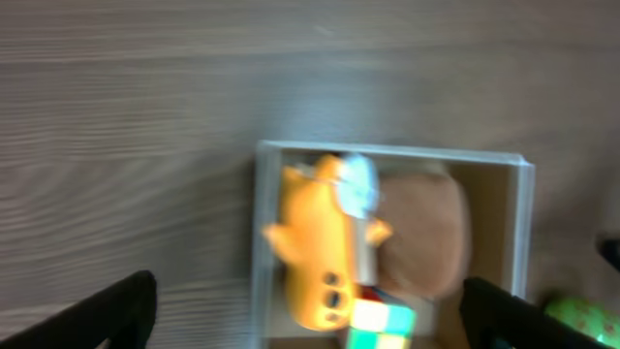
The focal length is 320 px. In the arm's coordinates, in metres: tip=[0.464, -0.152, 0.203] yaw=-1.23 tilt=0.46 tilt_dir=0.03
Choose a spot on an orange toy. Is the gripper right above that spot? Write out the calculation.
Orange toy: at (311, 240)
Where the gripper would land: (279, 211)
Gap right in the picture ≈ 0.025 m
Gap up in the picture ≈ -0.020 m
Picture right, in the arm's axes = (cos(yaw), sin(yaw)) = (cos(-1.23), sin(-1.23)) = (0.334, -0.942)
Picture up, in the arm's axes = (-sin(yaw), cos(yaw)) = (0.942, 0.334)
Move = gap right · picture right + gap up · picture up = 0.025 · (0.334, -0.942) + (-0.020) · (0.942, 0.334) = (-0.010, -0.030) m
Goal = tip + move = (0.464, -0.152) + (-0.010, -0.030) = (0.454, -0.182) m
Length of the move = √((-0.010)² + (-0.030)²) = 0.032 m
Lined up (within 0.02 m)? 0.032 ≥ 0.02, so no
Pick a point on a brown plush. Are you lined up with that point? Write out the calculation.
Brown plush: at (422, 207)
Where the gripper would land: (279, 211)
Gap right in the picture ≈ 0.105 m
Gap up in the picture ≈ 0.007 m
Picture right, in the arm's axes = (cos(yaw), sin(yaw)) = (cos(-1.23), sin(-1.23)) = (0.334, -0.942)
Picture up, in the arm's axes = (-sin(yaw), cos(yaw)) = (0.942, 0.334)
Move = gap right · picture right + gap up · picture up = 0.105 · (0.334, -0.942) + 0.007 · (0.942, 0.334) = (0.042, -0.097) m
Goal = tip + move = (0.464, -0.152) + (0.042, -0.097) = (0.506, -0.249) m
Length of the move = √(0.042² + (-0.097)²) = 0.106 m
Lined up (within 0.02 m)? 0.106 ≥ 0.02, so no
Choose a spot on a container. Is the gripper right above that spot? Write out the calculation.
Container: at (494, 174)
Where the gripper would land: (279, 211)
Gap right in the picture ≈ 0.166 m
Gap up in the picture ≈ 0.032 m
Picture right, in the arm's axes = (cos(yaw), sin(yaw)) = (cos(-1.23), sin(-1.23)) = (0.334, -0.942)
Picture up, in the arm's axes = (-sin(yaw), cos(yaw)) = (0.942, 0.334)
Move = gap right · picture right + gap up · picture up = 0.166 · (0.334, -0.942) + 0.032 · (0.942, 0.334) = (0.086, -0.146) m
Goal = tip + move = (0.464, -0.152) + (0.086, -0.146) = (0.550, -0.298) m
Length of the move = √(0.086² + (-0.146)²) = 0.169 m
Lined up (within 0.02 m)? 0.169 ≥ 0.02, so no
